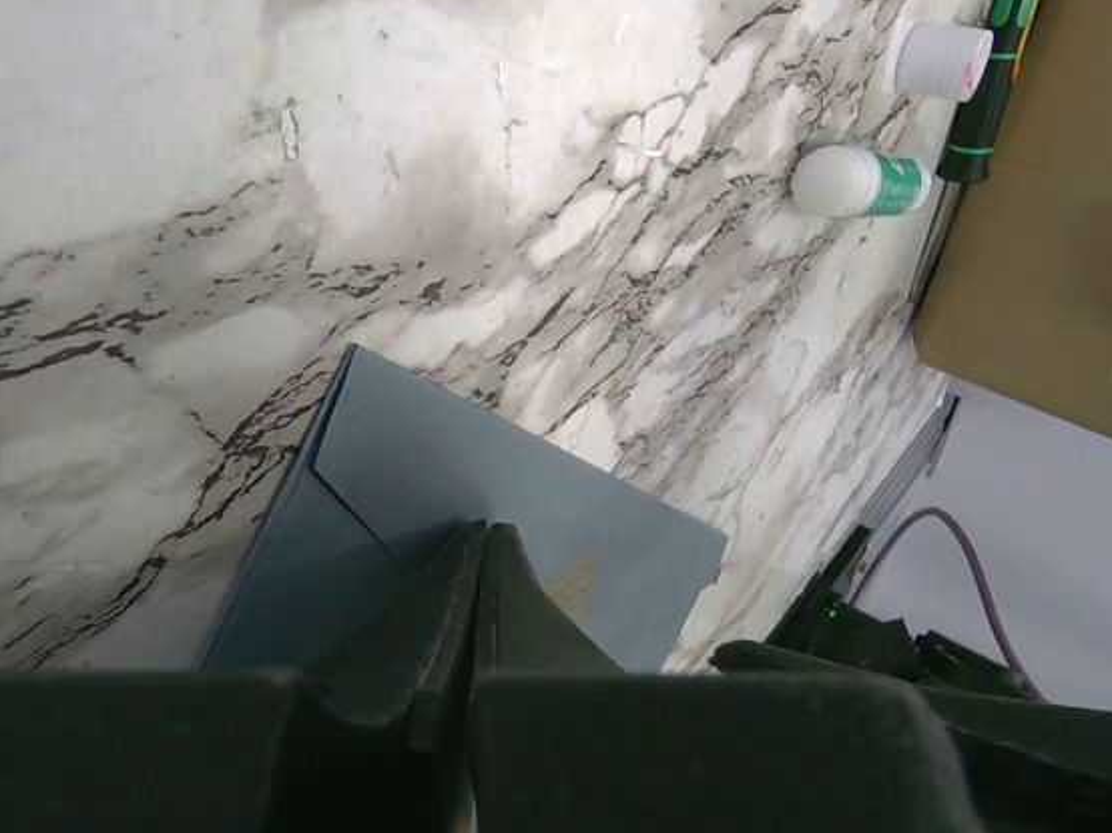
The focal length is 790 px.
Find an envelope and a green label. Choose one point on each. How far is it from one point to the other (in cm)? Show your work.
Envelope: pixel (402, 462), depth ≈ 12.6 cm
Green label: pixel (902, 175), depth ≈ 22.6 cm
Difference in the image plane ≈ 15.3 cm
Depth difference = 22.6 - 12.6 = 10.0 cm
Distance = √(difference in the image plane² + depth difference²) = √(15.3² + 10.0²) = 18.3 cm
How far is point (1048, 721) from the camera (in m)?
0.15
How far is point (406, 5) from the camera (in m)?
0.09
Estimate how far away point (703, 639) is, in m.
0.34
